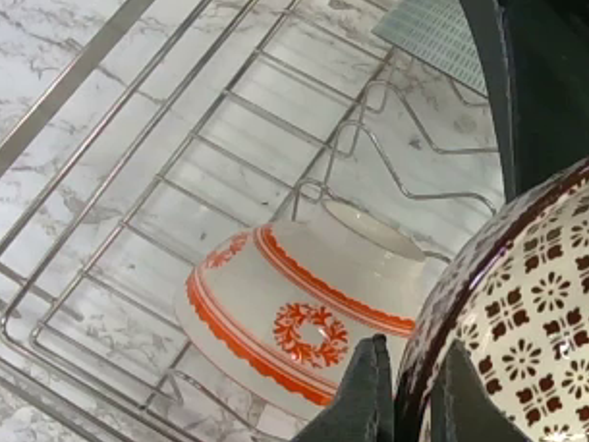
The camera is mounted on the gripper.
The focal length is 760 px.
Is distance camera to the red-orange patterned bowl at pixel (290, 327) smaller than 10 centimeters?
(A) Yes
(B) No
(B)

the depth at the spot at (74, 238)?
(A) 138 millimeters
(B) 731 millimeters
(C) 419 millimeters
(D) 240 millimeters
(C)

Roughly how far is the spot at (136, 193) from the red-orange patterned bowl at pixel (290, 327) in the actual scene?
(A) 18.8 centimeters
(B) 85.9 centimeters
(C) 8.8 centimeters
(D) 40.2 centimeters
(A)

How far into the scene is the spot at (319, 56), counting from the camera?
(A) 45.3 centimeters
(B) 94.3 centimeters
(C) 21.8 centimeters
(A)

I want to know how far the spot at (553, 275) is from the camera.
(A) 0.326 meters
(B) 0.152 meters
(B)

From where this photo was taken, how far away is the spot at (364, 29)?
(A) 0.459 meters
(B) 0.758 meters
(A)

